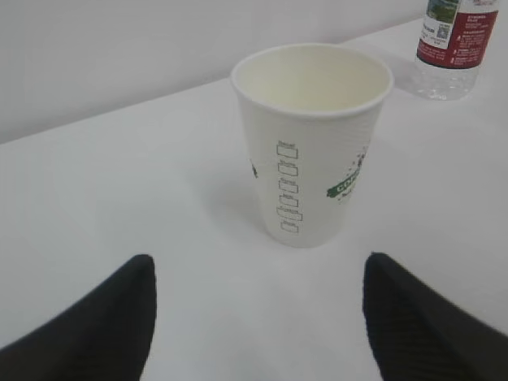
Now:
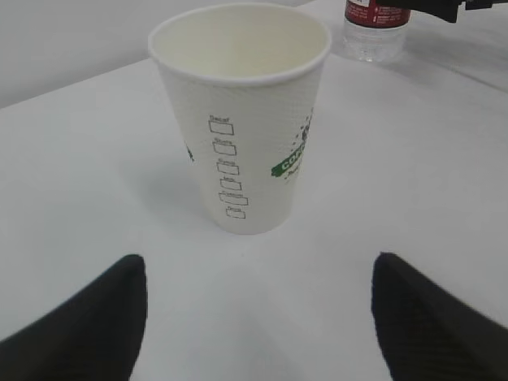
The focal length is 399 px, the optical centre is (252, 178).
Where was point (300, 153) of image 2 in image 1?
[354, 179]
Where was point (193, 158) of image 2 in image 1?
[256, 175]
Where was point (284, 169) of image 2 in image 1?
[338, 191]
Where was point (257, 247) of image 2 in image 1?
[307, 260]
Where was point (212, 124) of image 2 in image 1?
[279, 148]
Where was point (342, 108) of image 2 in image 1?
[396, 137]
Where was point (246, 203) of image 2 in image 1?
[300, 219]
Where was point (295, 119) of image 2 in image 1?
[353, 149]
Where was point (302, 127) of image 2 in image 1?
[359, 156]
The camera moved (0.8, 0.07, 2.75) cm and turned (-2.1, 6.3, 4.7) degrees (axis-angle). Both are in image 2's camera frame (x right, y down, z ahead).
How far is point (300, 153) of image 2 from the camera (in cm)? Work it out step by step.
Match in image 1: (354, 179)
Lens distortion: small
Corrected for the turn = (354, 179) rotated by (2.1, -6.3, -4.7) degrees = (308, 158)
Shift in x = 308 - 300 = 8 px, too small to triangulate
Depth by eye ≈ 22.2 cm
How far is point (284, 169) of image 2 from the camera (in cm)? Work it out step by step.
Match in image 1: (338, 191)
Lens distortion: small
Corrected for the turn = (338, 191) rotated by (2.1, -6.3, -4.7) degrees = (293, 171)
Shift in x = 293 - 284 = 9 px, too small to triangulate
Depth by eye ≈ 21.6 cm
